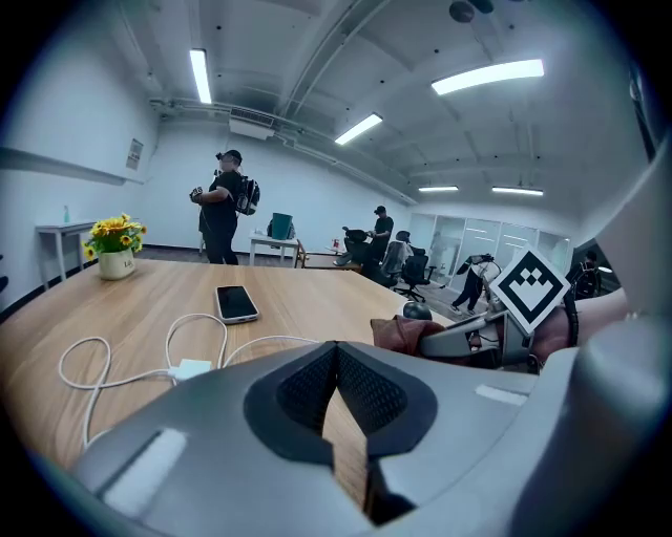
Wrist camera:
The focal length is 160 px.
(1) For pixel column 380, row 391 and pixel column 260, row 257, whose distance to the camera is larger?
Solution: Pixel column 260, row 257
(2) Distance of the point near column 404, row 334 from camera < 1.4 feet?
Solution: Yes
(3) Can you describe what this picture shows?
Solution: A grey gripper is in front of a wooden table with a phone, a white cable and a pot of yellow flowers, while several people stand or work in the room behind it.
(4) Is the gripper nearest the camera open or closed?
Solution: Slightly open
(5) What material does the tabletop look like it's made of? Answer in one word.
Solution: Wood
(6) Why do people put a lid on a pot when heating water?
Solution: A lid keeps the heat in, so the water boils faster.
